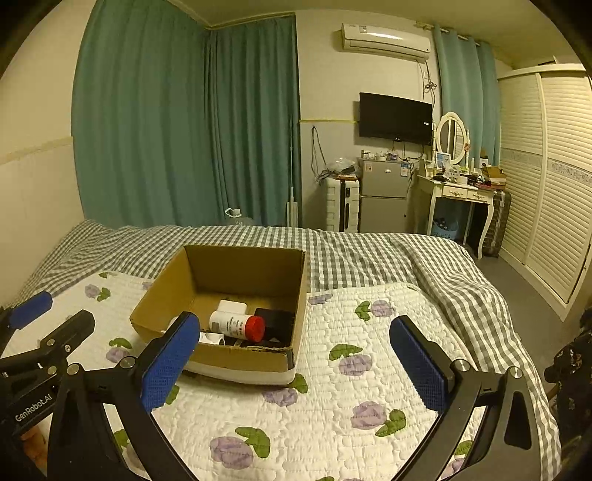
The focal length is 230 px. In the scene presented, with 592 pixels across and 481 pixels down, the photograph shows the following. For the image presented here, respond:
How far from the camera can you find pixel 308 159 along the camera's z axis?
6.868ft

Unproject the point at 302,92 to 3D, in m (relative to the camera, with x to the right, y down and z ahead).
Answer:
(0.061, -1.502, 1.832)

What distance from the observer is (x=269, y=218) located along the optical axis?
7.883ft

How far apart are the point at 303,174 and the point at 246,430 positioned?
218.2cm

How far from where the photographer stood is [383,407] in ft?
0.72

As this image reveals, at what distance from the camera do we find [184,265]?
0.38 metres

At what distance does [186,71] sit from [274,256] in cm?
213.4

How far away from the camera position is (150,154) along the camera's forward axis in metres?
1.25

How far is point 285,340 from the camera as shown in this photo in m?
0.32

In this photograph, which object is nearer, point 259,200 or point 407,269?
point 407,269

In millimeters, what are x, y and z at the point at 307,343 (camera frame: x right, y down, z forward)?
(17, 149, 337)

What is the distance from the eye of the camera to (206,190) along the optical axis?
2130mm

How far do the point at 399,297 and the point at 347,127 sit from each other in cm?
195.8

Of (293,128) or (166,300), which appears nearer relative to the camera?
(166,300)

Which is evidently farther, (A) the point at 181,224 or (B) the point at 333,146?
(B) the point at 333,146

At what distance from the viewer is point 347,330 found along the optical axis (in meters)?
0.35

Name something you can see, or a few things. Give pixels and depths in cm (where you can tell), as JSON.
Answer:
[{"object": "open cardboard box", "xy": [178, 278], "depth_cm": 35.8}, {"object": "red cap", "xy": [255, 329], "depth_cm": 28.6}, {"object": "black box", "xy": [278, 322], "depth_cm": 32.4}, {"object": "louvred wardrobe", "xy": [555, 185]}, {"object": "white block", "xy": [232, 307]}, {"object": "dressing table", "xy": [463, 192], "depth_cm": 153.2}]

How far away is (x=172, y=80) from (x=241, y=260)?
73.92 inches
